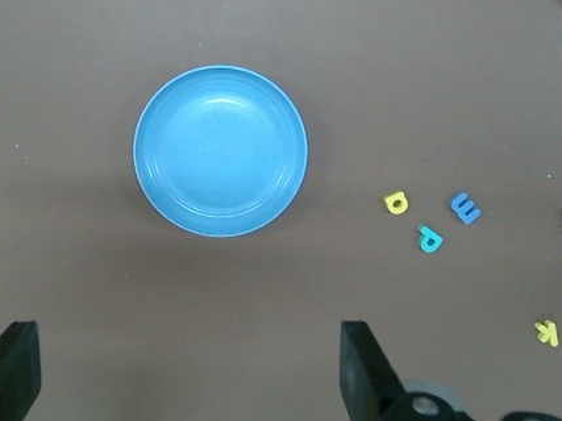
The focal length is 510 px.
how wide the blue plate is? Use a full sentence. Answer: Edge to edge, the blue plate spans 19.8 cm.
